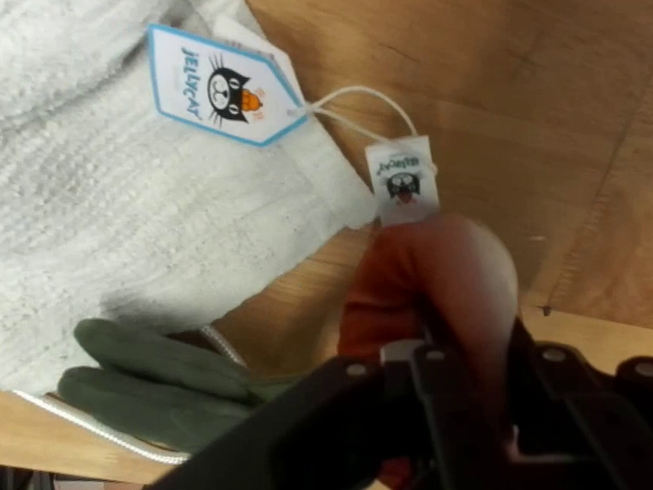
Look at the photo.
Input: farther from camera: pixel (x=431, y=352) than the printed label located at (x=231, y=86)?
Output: no
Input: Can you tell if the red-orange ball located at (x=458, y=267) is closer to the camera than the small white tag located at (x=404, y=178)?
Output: yes
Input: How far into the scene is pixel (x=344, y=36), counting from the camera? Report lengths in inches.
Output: 7.8
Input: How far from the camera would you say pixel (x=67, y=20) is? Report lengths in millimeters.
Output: 172
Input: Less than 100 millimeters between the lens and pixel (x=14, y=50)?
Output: no
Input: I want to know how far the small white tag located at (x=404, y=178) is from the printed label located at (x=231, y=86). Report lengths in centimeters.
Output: 6.8
